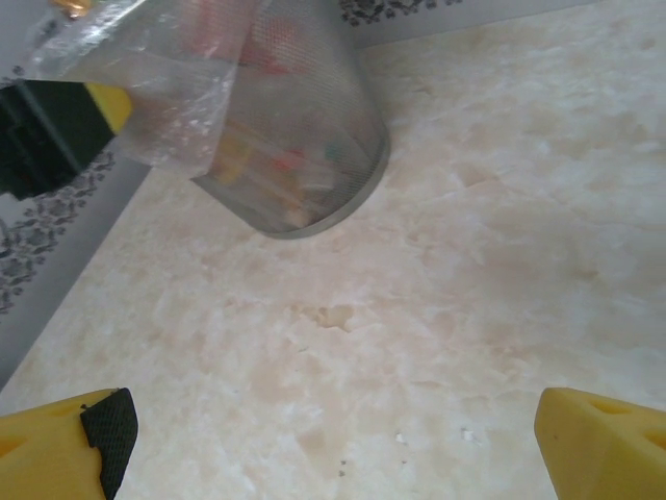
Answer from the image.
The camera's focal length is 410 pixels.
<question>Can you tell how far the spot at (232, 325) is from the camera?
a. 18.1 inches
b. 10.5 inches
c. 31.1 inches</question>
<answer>a</answer>
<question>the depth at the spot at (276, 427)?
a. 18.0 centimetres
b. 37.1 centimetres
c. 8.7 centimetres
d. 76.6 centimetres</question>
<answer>b</answer>
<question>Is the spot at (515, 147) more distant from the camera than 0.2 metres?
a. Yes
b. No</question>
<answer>a</answer>
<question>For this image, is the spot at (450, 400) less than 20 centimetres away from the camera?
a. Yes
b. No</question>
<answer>b</answer>
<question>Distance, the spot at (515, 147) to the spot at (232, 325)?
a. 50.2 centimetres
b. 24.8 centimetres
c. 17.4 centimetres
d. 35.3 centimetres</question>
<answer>d</answer>
